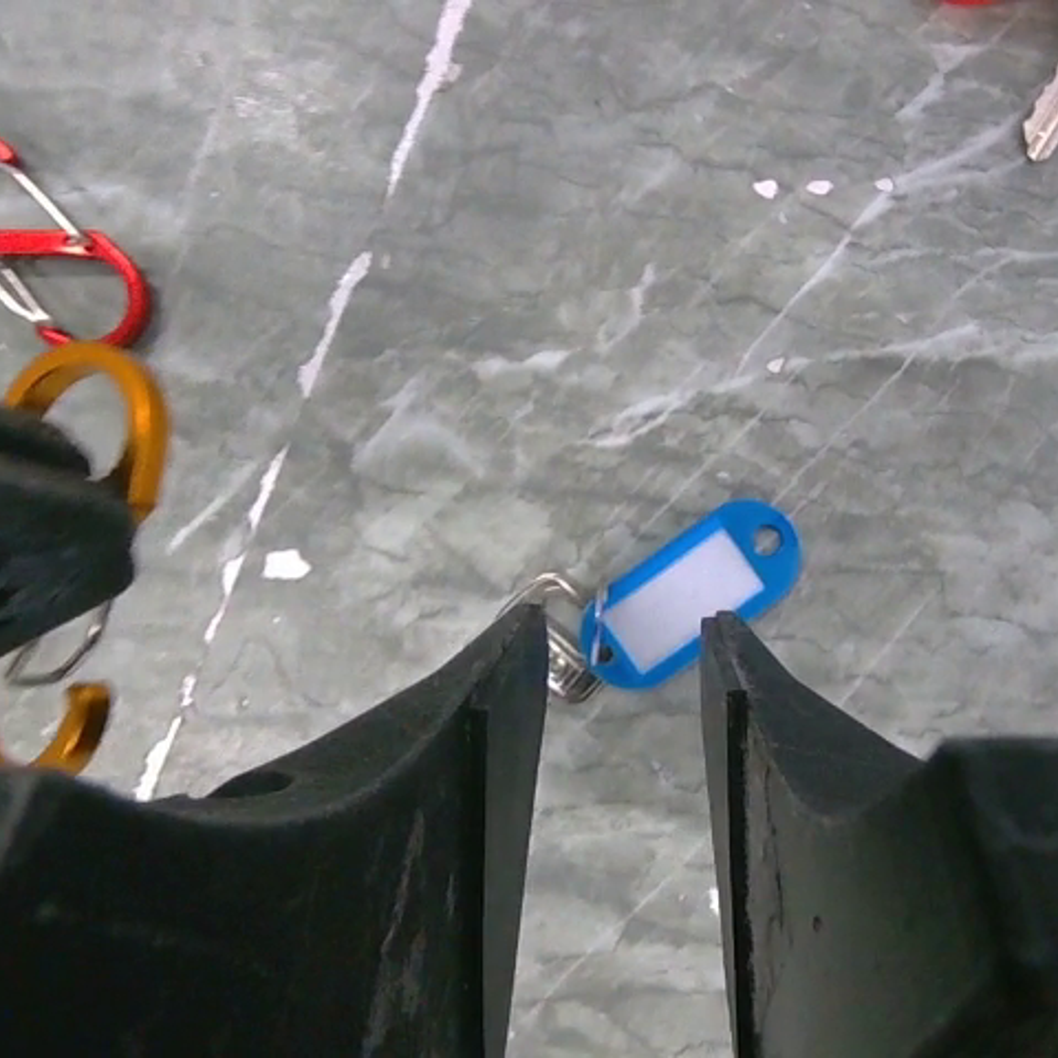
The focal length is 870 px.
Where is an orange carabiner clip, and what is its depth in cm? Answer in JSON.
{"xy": [73, 362], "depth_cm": 9.9}
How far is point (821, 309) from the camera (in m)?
0.175
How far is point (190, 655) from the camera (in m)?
0.171
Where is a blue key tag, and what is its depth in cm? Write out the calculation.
Location: (735, 560)
Edge pixels: (589, 665), (792, 524)
Span in pixels = √((792 - 589)² + (665 - 524)²) = 247 px
Real span ≈ 4.9 cm
Depth = focal length · real span / span in pixels = 870 · 4.9 / 247 = 17.3 cm
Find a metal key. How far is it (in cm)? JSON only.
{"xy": [1043, 137], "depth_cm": 17.3}
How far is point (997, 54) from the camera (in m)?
0.175
